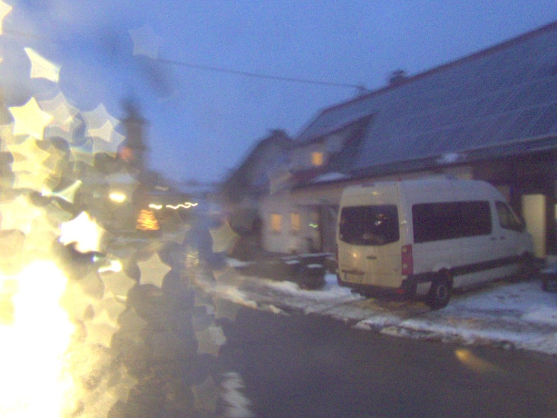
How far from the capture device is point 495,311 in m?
9.55

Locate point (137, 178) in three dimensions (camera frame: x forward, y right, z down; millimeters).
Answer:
(78014, -23506, -4955)

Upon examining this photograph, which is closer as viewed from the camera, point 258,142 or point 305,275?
point 305,275

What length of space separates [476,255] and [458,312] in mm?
1670

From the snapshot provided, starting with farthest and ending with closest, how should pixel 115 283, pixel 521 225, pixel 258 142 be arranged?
1. pixel 258 142
2. pixel 115 283
3. pixel 521 225

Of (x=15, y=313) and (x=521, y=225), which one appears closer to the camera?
(x=15, y=313)

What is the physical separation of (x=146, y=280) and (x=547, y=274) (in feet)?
43.3

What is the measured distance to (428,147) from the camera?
16.2 metres

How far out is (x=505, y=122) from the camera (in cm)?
1424

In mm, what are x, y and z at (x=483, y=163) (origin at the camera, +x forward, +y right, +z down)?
(15687, 6503, -1384)

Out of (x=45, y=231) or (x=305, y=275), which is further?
(x=45, y=231)

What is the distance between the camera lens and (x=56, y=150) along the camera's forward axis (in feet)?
145

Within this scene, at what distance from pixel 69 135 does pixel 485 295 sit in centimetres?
5353

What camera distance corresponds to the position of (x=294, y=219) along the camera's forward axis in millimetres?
25302

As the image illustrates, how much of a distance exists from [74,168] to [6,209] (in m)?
36.2

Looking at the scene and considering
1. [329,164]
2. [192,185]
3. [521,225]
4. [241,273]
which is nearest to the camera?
[521,225]

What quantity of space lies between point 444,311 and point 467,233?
6.29 feet

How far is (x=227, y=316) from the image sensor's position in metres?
29.3

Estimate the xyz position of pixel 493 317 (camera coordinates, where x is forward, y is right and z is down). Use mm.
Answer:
(9204, 4047, 1995)

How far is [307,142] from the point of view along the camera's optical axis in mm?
23621

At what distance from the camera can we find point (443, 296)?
9992 mm

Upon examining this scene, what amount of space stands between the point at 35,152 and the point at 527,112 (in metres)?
42.1

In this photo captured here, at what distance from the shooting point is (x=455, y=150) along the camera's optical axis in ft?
49.1
